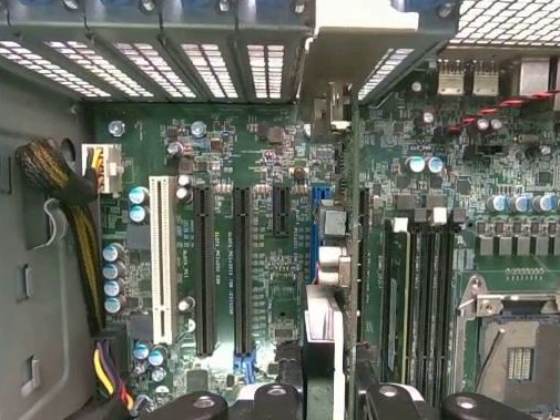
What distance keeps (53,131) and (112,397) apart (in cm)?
12.0

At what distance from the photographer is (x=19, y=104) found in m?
0.173

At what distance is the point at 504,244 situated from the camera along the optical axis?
22.7 cm

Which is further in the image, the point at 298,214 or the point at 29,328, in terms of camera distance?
the point at 298,214

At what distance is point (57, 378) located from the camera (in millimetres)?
198

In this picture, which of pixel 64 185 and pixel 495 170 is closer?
pixel 64 185

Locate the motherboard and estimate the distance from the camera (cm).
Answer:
(245, 292), 23.2 cm

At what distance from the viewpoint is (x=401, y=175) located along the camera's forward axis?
23.2 centimetres

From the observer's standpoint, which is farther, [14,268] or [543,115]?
[543,115]

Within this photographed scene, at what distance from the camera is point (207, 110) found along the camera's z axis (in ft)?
0.753

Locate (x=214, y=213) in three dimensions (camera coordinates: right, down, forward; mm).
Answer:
(-34, 2, 231)

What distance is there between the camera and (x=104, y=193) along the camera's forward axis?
209 millimetres

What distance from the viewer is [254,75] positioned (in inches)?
6.90

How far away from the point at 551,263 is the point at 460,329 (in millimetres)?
63

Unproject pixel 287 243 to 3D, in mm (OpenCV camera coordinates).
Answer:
(4, 18, 233)

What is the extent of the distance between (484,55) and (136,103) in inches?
6.76

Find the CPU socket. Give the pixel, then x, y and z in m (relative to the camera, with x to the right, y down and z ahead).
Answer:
(520,352), at (0.136, 0.081, 0.237)

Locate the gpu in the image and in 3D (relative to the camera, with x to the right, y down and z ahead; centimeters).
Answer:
(323,346), at (1.3, 4.0, 12.5)

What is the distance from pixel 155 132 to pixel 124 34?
0.339ft

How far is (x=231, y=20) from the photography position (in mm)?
122
